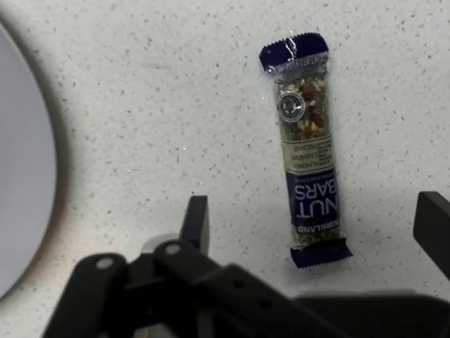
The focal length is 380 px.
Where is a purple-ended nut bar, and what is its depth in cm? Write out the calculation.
Location: (310, 154)
Edge pixels: (291, 36), (327, 262)
Size in the image = sqrt((327 - 291)^2 + (262 - 36)^2) = 229 px
Physical size ≈ 16.1 cm
Distance from the camera = focal length * physical size / size in the image = 380 * 16.1 / 229 = 26.7 cm
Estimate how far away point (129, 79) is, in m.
0.25
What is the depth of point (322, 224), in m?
0.28
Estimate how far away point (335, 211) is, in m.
0.28
